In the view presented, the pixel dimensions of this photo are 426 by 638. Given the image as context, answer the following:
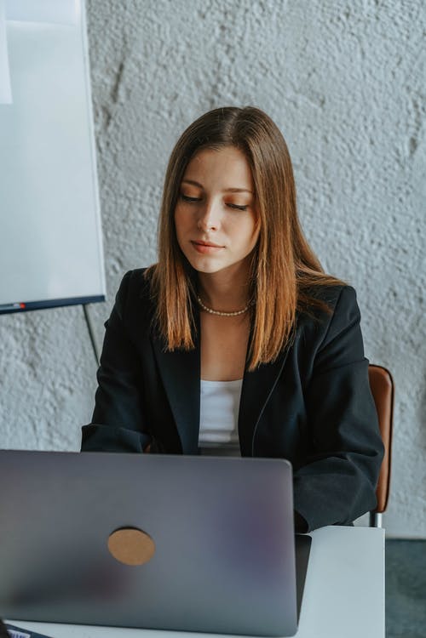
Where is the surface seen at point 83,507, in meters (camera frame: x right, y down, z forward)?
(-0.13, 0.19, 0.76)

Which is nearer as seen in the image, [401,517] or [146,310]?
[146,310]

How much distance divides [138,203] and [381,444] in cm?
118

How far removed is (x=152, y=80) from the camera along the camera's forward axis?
6.95 ft

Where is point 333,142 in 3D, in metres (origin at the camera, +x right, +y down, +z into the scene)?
(0.33, -0.48, 2.07)

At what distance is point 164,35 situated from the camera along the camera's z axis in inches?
82.3

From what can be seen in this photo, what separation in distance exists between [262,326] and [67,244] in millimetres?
711

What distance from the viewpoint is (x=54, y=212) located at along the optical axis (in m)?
1.84

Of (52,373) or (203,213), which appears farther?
(52,373)

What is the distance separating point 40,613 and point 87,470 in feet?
0.74

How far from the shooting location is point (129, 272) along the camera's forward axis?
61.3 inches

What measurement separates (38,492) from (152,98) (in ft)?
5.17

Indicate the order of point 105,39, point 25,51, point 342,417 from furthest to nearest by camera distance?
point 105,39, point 25,51, point 342,417

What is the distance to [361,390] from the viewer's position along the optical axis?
1.31m

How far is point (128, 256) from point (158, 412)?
90cm

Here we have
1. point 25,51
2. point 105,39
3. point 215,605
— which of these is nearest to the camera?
point 215,605

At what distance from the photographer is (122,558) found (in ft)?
2.53

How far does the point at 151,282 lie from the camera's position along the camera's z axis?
4.96 feet

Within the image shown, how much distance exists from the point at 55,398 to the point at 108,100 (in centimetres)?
92

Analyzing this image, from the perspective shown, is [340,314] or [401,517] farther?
[401,517]

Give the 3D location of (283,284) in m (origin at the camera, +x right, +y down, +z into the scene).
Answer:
(0.13, -0.06, 1.37)

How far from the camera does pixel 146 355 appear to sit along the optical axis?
1429mm

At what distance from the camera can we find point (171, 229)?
4.60 feet
